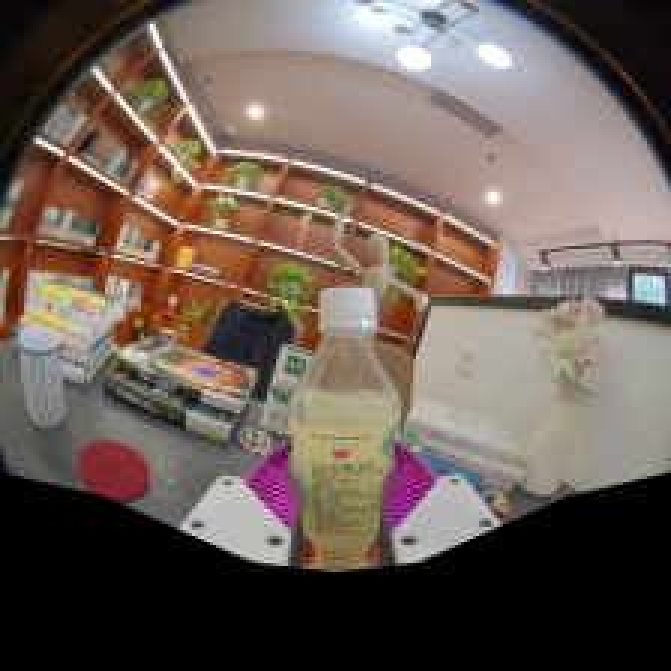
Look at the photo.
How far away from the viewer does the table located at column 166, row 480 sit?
0.18 m

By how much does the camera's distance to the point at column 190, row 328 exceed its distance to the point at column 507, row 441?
1.96 m

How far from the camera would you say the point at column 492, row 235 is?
2.33 m

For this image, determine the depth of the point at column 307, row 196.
2.26 m

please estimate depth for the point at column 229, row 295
2.36 m

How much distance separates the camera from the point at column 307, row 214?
2.20 m

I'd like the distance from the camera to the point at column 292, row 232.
2.28 m

